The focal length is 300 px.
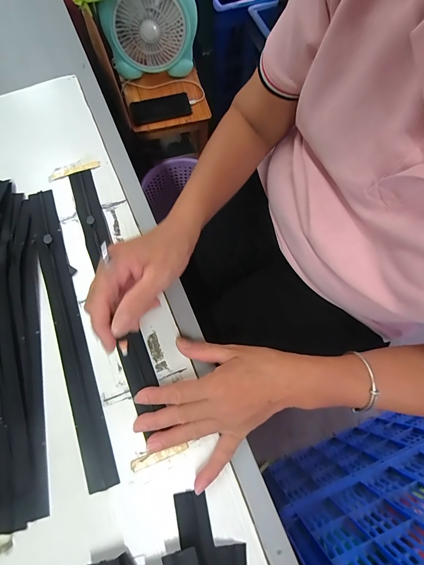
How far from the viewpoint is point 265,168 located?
1.366 ft

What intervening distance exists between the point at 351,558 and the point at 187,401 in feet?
1.510

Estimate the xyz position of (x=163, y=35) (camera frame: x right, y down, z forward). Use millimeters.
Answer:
(-127, -646, 739)

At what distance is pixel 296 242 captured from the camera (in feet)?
1.231

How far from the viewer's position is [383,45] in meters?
0.202

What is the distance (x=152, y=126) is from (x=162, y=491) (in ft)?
2.690

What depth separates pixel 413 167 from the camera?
21.9 centimetres

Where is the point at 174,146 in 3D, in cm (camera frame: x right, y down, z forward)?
(-16.8, -60.2, 127.7)

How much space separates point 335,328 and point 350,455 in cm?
55.1

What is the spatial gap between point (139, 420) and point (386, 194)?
0.313m

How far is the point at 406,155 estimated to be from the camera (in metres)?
0.224

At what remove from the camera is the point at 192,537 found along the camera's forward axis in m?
0.295

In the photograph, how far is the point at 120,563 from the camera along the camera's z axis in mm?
277

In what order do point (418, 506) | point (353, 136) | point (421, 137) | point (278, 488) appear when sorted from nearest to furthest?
point (421, 137) → point (353, 136) → point (418, 506) → point (278, 488)

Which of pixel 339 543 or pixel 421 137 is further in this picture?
pixel 339 543

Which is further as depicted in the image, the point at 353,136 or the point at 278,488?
the point at 278,488

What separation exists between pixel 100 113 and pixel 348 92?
1.437 feet

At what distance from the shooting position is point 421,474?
2.161ft

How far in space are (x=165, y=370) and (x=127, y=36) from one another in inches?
33.54

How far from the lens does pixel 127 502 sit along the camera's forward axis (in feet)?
0.985

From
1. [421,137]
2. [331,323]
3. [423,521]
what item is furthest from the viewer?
[423,521]

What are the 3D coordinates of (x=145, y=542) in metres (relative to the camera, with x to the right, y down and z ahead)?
(-0.064, 0.245, 0.293)

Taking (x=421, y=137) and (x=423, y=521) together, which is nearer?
(x=421, y=137)
